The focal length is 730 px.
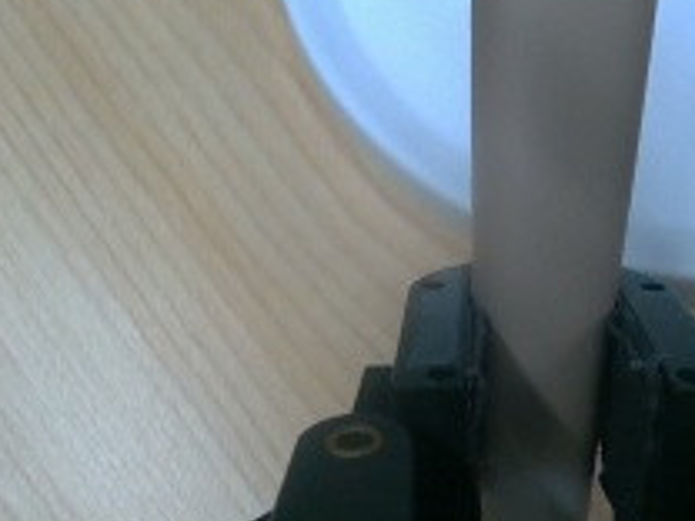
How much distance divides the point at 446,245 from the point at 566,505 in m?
0.085

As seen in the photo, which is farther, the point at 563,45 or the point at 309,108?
the point at 309,108

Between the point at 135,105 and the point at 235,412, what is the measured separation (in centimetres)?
8.3

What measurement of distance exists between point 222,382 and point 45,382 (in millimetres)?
39

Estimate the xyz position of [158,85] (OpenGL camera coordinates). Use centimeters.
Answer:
(-4.6, 4.4, -19.4)

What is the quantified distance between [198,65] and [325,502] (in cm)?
15.3

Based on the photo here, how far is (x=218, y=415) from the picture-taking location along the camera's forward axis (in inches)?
6.43

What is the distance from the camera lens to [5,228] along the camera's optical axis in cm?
18.5

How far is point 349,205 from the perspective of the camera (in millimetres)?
177

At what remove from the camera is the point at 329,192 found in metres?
0.178

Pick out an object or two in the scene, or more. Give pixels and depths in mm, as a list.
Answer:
- rod (559, 148): 73 mm

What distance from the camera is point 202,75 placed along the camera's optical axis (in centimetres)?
19.4

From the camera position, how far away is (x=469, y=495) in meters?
0.078

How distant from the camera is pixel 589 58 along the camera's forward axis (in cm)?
6.9

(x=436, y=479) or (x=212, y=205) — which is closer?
(x=436, y=479)

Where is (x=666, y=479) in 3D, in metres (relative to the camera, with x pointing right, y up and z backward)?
(0.034, -0.023, -0.072)

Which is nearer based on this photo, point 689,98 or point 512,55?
point 512,55

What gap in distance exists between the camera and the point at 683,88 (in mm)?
166
